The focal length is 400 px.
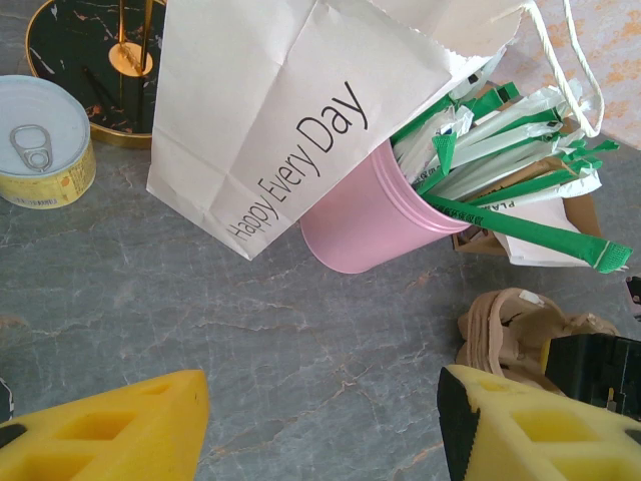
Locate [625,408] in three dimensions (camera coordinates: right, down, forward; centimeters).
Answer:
(24.8, 13.4, 31.3)

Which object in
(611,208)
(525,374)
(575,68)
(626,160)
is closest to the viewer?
(525,374)

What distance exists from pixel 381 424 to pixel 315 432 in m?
0.069

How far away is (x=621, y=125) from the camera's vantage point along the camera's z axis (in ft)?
2.375

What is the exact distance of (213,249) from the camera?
0.354 metres

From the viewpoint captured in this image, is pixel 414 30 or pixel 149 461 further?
pixel 414 30

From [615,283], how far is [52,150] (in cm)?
74.2

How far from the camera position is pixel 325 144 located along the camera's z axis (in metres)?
0.193

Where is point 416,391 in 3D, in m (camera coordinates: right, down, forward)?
(0.103, 0.153, 0.401)

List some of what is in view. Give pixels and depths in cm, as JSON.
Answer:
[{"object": "white paper bag", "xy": [270, 110], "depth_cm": 19.3}, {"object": "pink cup", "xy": [366, 225], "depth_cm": 31.6}, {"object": "tin can", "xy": [40, 140], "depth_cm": 26.2}]

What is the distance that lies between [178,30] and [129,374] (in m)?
0.245

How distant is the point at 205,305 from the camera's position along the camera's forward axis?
337mm

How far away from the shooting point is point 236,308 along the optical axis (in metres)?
0.347

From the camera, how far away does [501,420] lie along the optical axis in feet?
0.213

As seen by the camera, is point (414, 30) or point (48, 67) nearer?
point (414, 30)

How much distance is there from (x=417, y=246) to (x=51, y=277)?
0.936 feet

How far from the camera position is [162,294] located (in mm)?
324

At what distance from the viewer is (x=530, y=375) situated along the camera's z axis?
399mm
